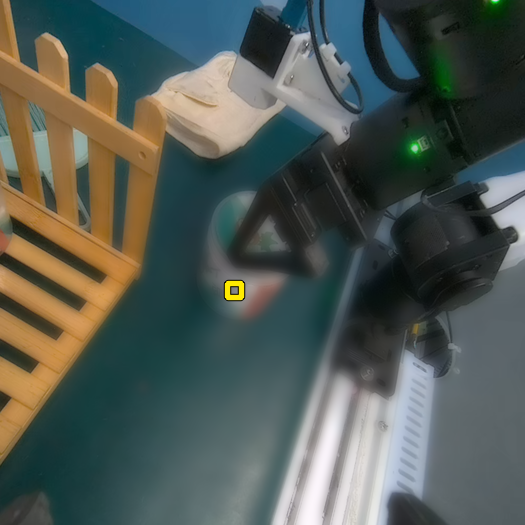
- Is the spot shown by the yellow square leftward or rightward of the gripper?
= right
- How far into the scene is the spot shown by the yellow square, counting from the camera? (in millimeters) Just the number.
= 308
